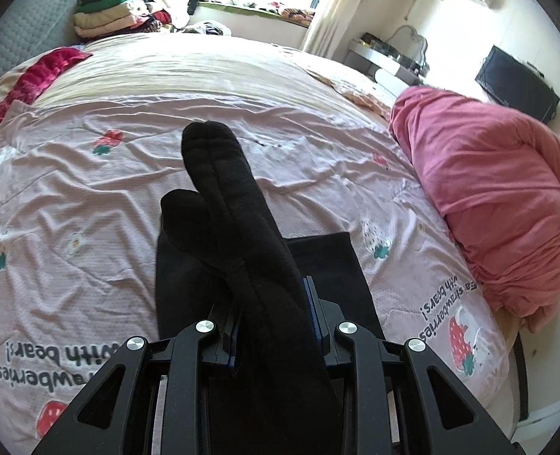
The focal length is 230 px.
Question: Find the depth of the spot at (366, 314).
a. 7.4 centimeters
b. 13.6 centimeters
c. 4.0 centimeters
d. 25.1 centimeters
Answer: d

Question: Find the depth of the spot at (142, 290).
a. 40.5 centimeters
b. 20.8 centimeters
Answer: b

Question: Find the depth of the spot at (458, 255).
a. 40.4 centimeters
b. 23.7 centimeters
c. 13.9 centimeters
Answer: a

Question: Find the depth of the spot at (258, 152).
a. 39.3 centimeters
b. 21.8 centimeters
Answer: a

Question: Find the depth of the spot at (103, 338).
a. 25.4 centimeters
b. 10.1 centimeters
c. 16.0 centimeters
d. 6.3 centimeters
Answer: c

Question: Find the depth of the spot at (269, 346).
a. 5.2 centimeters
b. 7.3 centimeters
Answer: b

